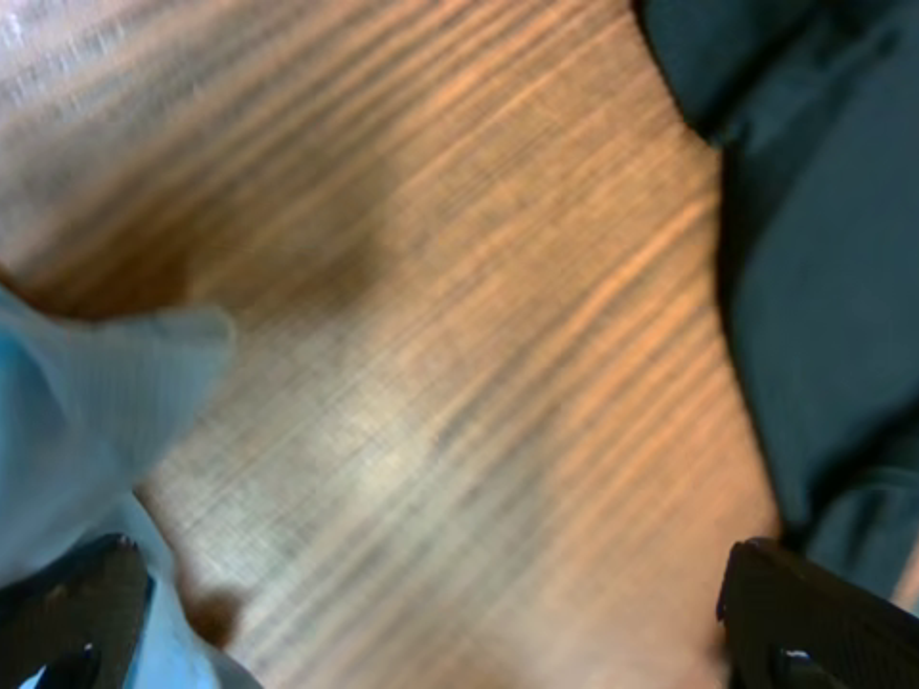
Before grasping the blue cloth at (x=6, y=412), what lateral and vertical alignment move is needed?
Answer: 2.7 inches left, 0.8 inches up
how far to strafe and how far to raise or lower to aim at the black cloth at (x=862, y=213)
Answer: 5.4 inches right, 1.0 inches up
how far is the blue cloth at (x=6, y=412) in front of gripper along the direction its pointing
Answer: 0.5 inches
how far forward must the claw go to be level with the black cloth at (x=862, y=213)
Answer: 5.0 inches
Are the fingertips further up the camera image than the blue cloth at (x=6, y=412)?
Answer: no
